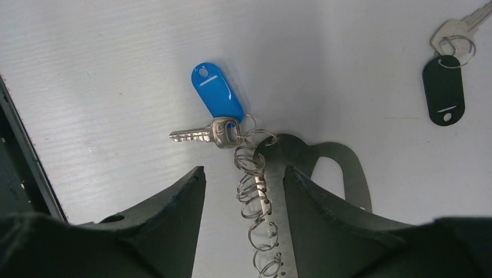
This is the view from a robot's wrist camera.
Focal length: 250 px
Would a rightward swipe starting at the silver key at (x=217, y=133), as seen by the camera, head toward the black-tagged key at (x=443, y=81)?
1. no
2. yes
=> 2
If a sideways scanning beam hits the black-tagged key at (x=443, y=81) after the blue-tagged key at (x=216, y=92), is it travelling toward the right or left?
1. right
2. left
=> 1
